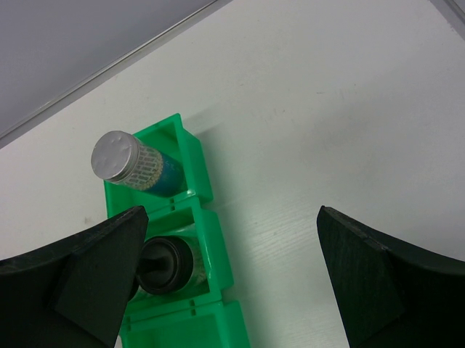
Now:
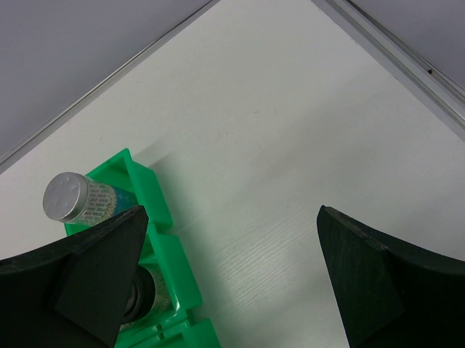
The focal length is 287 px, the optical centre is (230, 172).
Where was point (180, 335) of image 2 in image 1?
[212, 315]
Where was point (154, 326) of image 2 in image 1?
[187, 301]
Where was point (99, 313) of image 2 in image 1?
on the gripper
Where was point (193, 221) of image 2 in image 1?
[235, 199]
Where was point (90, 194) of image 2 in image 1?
[139, 157]
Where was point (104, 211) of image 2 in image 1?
[150, 176]
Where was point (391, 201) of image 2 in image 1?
[462, 215]
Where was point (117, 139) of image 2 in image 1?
[165, 101]
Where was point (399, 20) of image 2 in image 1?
out of view
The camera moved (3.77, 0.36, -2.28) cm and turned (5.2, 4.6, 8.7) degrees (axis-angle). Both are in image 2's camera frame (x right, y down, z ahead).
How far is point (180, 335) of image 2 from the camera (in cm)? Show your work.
Match in image 1: (212, 315)
Lens distortion: small
With the camera's turn undone = (212, 315) rotated by (-5.2, -4.6, -8.7) degrees = (212, 353)
Parallax in x = 212 − 180 = 32 px
Pixels from centre = 212 − 230 = -18 px
Depth = (focal length × move right − pixels from centre × move ahead) ÷ parallax = (287 × 3.77 − (-18) × (-2.28)) ÷ 32 = (1081.99 − 41.04) ÷ 32 = 1040.95 ÷ 32 = 32.5 cm
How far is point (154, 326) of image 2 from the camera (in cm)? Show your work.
Match in image 1: (187, 301)
Lens distortion: small
With the camera's turn undone = (187, 301) rotated by (-5.2, -4.6, -8.7) degrees = (184, 343)
Parallax in x = 184 − 154 = 30 px
Pixels from centre = 184 − 230 = -46 px
Depth = (focal length × move right − pixels from centre × move ahead) ÷ parallax = (287 × 3.77 − (-46) × (-2.28)) ÷ 30 = (1081.99 − 104.88) ÷ 30 = 977.11 ÷ 30 = 32.6 cm
